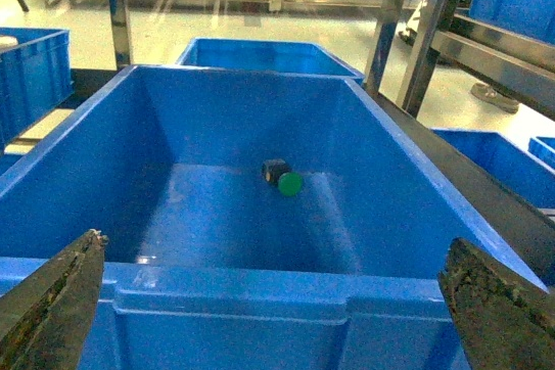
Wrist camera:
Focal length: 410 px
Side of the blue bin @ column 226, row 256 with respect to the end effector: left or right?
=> Left
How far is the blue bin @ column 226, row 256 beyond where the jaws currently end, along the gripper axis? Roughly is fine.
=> 31 centimetres
